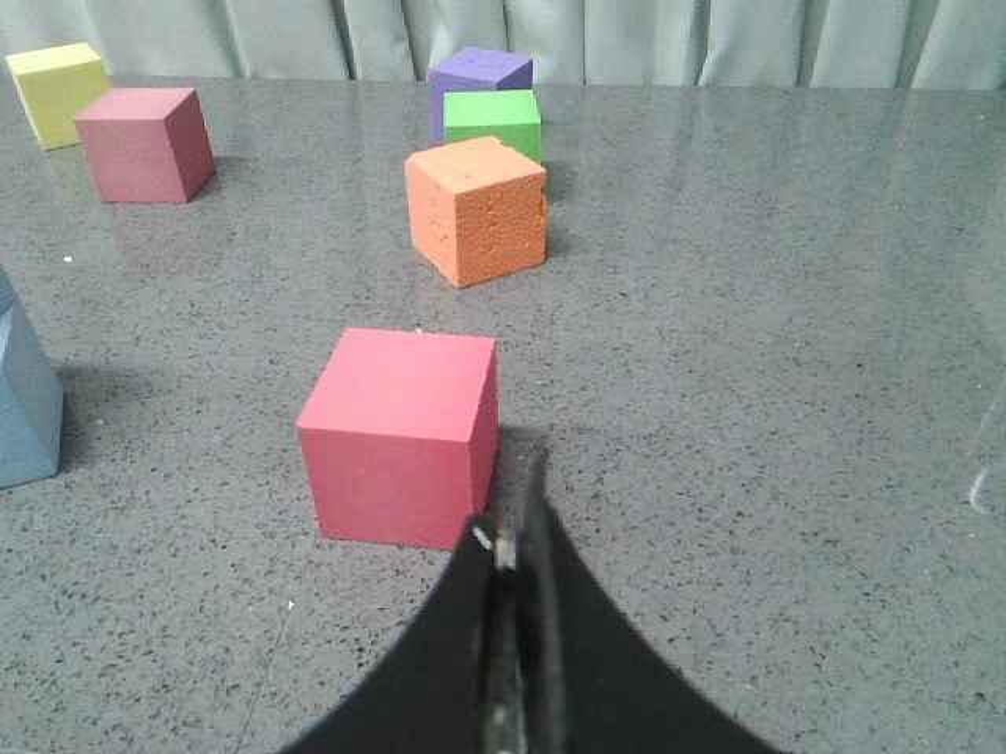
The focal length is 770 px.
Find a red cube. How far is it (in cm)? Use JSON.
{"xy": [400, 417], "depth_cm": 27.1}
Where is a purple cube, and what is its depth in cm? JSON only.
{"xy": [477, 69], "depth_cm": 57.5}
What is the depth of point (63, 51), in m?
0.62
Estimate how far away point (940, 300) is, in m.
0.43
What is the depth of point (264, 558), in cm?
29.8
